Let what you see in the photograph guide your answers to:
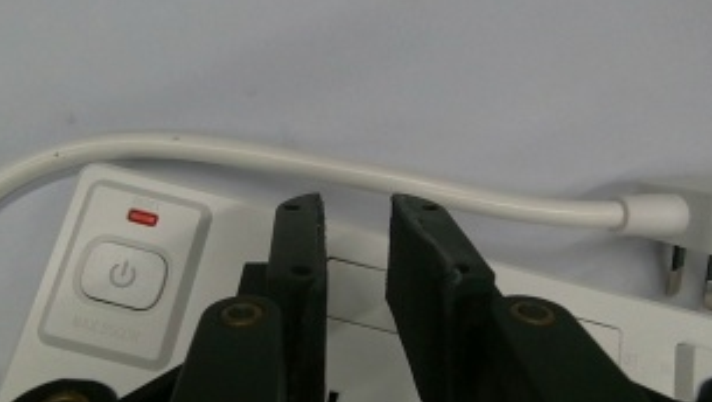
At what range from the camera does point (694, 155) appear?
166mm

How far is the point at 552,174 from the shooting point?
6.28 inches

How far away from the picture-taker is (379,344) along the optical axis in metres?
0.113

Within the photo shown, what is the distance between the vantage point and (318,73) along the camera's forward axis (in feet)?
0.521

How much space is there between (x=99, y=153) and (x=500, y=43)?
12.7 cm

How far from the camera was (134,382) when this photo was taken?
0.103 metres

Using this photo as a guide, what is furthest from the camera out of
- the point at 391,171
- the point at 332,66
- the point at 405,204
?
the point at 332,66

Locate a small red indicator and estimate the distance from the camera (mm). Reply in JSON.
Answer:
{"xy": [143, 216], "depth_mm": 113}

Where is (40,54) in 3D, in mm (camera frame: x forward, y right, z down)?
(149, -96, -44)

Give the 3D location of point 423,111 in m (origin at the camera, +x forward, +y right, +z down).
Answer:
(0.159, 0.020, -0.027)

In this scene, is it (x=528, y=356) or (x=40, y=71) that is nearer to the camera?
(x=528, y=356)

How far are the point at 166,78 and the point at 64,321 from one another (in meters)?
0.080

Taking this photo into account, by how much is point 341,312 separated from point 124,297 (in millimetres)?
48

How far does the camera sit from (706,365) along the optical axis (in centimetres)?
12.0

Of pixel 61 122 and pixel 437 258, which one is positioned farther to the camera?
pixel 61 122

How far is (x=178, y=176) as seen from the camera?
144 mm

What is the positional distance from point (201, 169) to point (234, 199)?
32 mm

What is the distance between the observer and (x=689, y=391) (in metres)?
0.118
